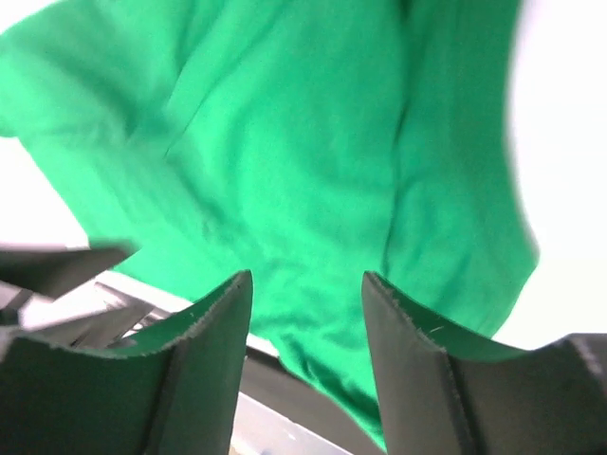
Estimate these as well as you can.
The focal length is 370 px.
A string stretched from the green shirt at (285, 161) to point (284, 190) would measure 2.1 cm.
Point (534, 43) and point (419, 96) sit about 4.7 cm from each other.
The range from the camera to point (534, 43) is 13.2 cm.
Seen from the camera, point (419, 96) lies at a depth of 16.6 cm.
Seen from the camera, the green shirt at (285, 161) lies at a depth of 23.5 cm.
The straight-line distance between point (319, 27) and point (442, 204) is 11.0 cm.
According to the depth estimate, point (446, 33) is 14.6 cm from the camera.
